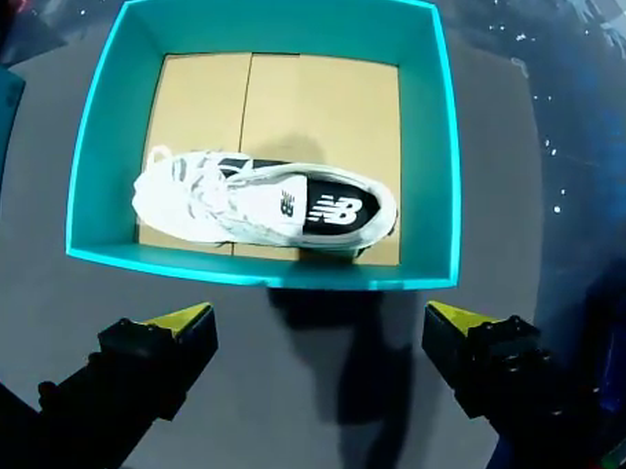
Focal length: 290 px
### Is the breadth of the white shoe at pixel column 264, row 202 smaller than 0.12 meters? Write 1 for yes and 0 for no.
1

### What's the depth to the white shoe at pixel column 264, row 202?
about 10.4 inches

